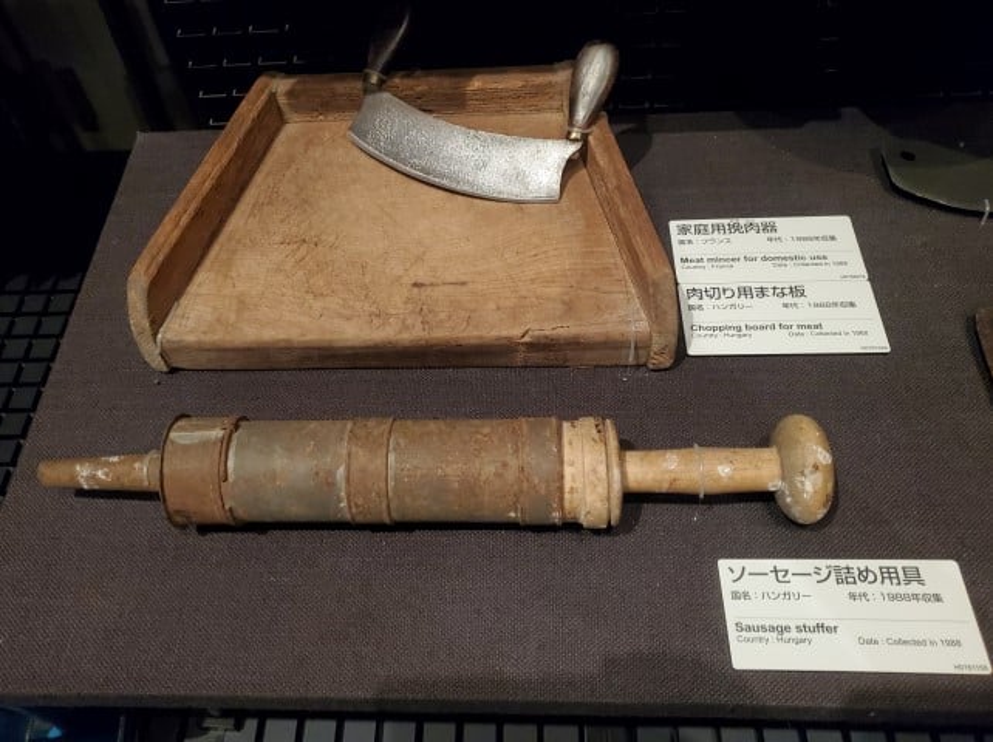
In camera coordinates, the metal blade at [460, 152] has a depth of 0.840 metres.
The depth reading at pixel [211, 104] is 1.005 metres.
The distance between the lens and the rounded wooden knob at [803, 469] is 0.695 metres.
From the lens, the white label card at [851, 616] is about 0.689 metres away.
